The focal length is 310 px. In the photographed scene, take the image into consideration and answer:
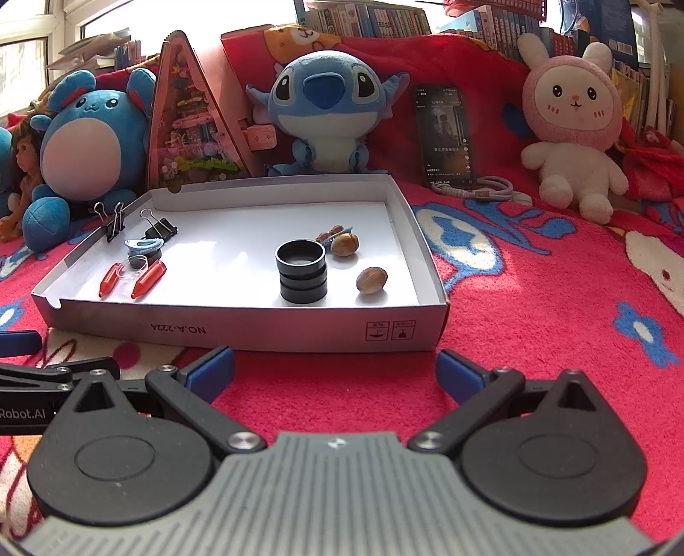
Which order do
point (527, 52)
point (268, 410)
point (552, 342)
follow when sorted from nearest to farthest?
point (268, 410) < point (552, 342) < point (527, 52)

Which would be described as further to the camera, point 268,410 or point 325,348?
point 325,348

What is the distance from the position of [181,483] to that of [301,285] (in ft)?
0.556

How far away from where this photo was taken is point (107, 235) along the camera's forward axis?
0.879ft

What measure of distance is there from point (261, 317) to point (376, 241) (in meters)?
0.152

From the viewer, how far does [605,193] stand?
1.044ft

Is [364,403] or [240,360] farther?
[240,360]

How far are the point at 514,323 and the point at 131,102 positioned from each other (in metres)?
0.545

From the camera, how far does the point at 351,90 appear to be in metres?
0.324

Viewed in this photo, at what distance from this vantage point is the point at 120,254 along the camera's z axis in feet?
0.882

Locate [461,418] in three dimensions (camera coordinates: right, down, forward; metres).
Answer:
(0.028, 0.034, 0.064)

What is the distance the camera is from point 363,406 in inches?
5.82

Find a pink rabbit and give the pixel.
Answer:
(573, 127)

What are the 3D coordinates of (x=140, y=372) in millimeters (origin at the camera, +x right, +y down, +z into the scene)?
(-118, 60, 158)

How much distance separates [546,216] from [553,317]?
0.193m

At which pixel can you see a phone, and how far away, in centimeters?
(446, 137), 41.1 centimeters

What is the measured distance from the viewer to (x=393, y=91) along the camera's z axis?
0.387m

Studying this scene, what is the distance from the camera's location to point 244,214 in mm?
337

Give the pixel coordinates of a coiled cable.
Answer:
(479, 190)

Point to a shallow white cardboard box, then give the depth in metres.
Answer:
[257, 331], 0.166 metres

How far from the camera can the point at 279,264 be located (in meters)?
0.209
